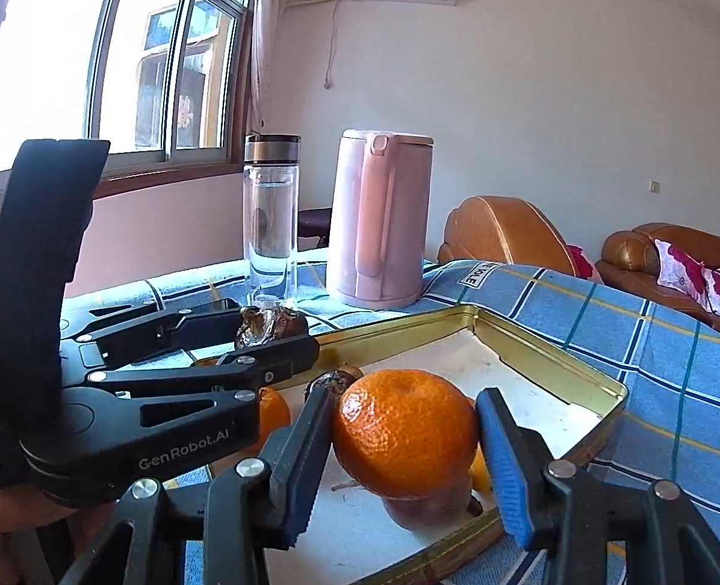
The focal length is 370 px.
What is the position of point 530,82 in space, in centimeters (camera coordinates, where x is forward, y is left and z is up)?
(204.2, -112.4, 146.1)

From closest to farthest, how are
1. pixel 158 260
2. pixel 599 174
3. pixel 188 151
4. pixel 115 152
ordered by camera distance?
pixel 115 152
pixel 158 260
pixel 188 151
pixel 599 174

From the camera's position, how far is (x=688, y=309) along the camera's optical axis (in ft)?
4.889

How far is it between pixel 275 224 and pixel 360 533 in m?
0.321

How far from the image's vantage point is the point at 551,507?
0.061 meters

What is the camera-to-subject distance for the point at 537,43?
1921 mm

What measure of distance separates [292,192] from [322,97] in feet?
7.486

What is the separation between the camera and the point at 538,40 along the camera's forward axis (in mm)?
1908

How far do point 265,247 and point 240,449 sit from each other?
0.316 metres

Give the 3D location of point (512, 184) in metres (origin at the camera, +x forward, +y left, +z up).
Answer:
(2.320, -1.036, 0.756)

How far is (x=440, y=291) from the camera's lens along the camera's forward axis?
1.664ft

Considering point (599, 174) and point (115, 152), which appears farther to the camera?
point (599, 174)

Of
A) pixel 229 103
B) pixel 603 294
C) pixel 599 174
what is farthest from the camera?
pixel 599 174

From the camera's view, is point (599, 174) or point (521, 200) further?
point (599, 174)

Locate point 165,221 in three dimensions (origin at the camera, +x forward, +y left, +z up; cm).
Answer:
(147.8, 88.2, 31.6)

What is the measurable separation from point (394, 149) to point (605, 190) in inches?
101.59

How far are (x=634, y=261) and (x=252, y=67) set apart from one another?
9.030 ft

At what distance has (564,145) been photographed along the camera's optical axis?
2153 mm

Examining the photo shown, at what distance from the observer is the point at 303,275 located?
55.1 centimetres

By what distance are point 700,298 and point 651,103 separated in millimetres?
1534

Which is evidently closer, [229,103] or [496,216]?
[496,216]

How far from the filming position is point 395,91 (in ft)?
7.319

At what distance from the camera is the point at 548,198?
7.549 ft
